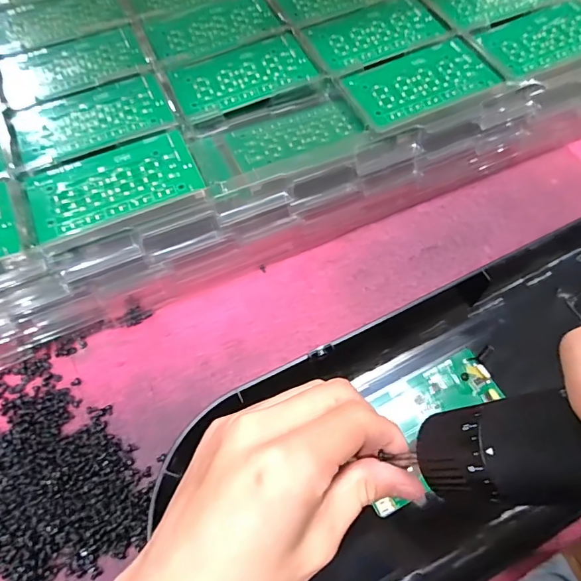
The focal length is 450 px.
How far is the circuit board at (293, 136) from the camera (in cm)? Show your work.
Edge pixels: (231, 154), (354, 116)
Real size ~ 9.6 cm
Size in the image = sqrt((354 - 231)**2 + (154 - 116)**2) = 129 px
Depth = focal length * real size / size in the image = 450 * 9.6 / 129 = 33.5 cm
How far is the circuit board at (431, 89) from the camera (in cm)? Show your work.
Edge pixels: (358, 105), (482, 59)
Real size ~ 9.9 cm
Size in the image = sqrt((482 - 358)**2 + (105 - 59)**2) = 132 px
Depth = focal length * real size / size in the image = 450 * 9.9 / 132 = 33.8 cm
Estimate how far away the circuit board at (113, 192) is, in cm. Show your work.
Edge pixels: (31, 212), (193, 159)
Real size ~ 11.2 cm
Size in the image = sqrt((193 - 31)**2 + (212 - 159)**2) = 170 px
Depth = focal length * real size / size in the image = 450 * 11.2 / 170 = 29.6 cm
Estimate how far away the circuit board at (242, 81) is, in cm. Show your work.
Edge pixels: (176, 98), (306, 55)
Real size ~ 10.6 cm
Size in the image = sqrt((306 - 176)**2 + (98 - 55)**2) = 137 px
Depth = focal length * real size / size in the image = 450 * 10.6 / 137 = 34.8 cm
